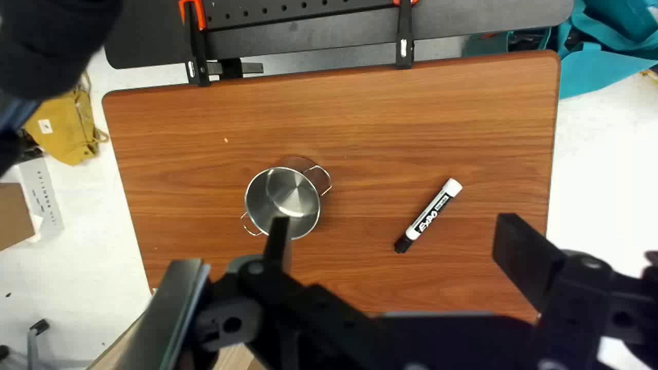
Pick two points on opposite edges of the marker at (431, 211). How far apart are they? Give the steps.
Physical span ≈ 12.4 cm
Edges: (397, 252), (457, 181)
Span in the image = sqrt((457 - 397)^2 + (252 - 181)^2) = 93 px
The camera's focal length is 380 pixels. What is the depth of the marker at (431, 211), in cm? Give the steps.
Depth = focal length * physical span / span in the image = 380 * 12.4 / 93 = 50.7 cm
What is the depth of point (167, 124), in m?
0.532
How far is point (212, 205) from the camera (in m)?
0.560
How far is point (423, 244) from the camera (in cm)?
50.8
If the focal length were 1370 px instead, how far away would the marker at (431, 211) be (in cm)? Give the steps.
Depth = focal length * physical span / span in the image = 1370 * 12.4 / 93 = 182.7 cm
